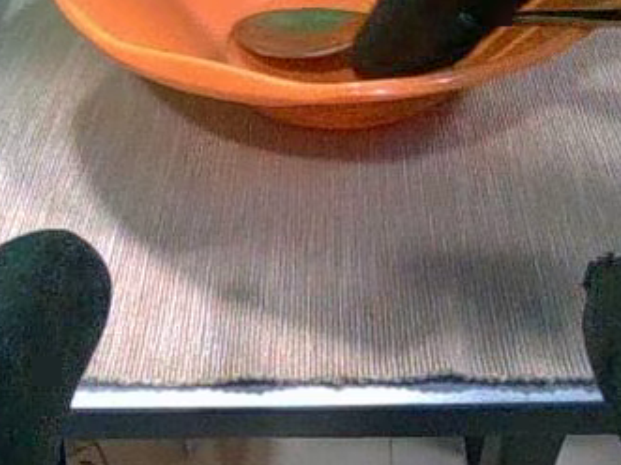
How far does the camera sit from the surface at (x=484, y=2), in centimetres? 18.6
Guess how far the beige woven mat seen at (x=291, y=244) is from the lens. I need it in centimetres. 20.9
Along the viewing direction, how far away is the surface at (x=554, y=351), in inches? 7.2
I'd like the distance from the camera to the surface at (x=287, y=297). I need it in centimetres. 19.7
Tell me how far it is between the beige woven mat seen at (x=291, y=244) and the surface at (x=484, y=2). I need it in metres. 0.080
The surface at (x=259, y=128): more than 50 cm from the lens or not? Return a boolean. false
